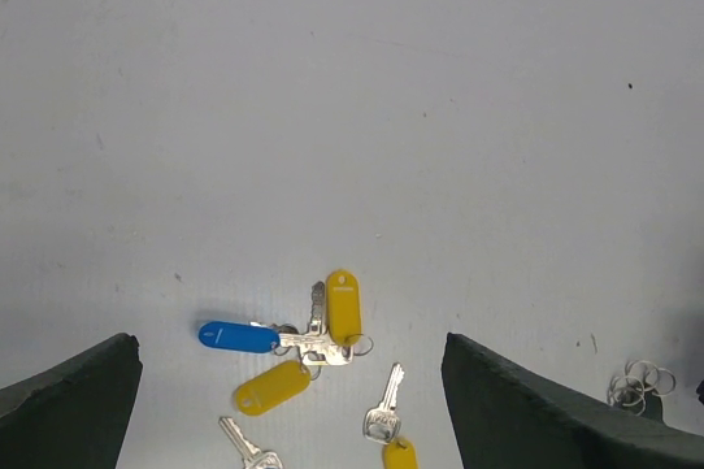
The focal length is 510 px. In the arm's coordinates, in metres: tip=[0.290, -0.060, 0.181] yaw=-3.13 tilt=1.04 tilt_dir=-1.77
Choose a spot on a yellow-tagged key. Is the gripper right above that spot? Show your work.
Yellow-tagged key: pixel (283, 381)
Spot straight below the gripper: (208, 344)
Gap right in the picture ≈ 0.046 m
Gap up in the picture ≈ -0.022 m
Picture right, in the arm's axes = (cos(yaw), sin(yaw)) = (cos(-3.13), sin(-3.13)) = (-1.000, -0.012)
Picture up, in the arm's axes = (-sin(yaw), cos(yaw)) = (0.012, -1.000)
Move = gap right × picture right + gap up × picture up = 0.046 × (-1.000, -0.012) + (-0.022) × (0.012, -1.000) = (-0.046, 0.021) m
Goal = tip + move = (0.290, -0.060) + (-0.046, 0.021) = (0.244, -0.039) m
Distance to move = √((-0.046)² + 0.021²) = 0.051 m
Lined up (within 0.02 m)? 0.051 ≥ 0.02, so no
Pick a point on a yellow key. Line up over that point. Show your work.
Yellow key: pixel (340, 286)
Spot straight below the gripper: (208, 344)
Gap right in the picture ≈ 0.084 m
Gap up in the picture ≈ 0.038 m
Picture right, in the arm's axes = (cos(yaw), sin(yaw)) = (cos(-3.13), sin(-3.13)) = (-1.000, -0.012)
Picture up, in the arm's axes = (-sin(yaw), cos(yaw)) = (0.012, -1.000)
Move = gap right × picture right + gap up × picture up = 0.084 × (-1.000, -0.012) + 0.038 × (0.012, -1.000) = (-0.084, -0.039) m
Goal = tip + move = (0.290, -0.060) + (-0.084, -0.039) = (0.206, -0.099) m
Distance to move = √((-0.084)² + (-0.039)²) = 0.093 m
Already lined up (within 0.02 m)? 0.093 ≥ 0.02, so no
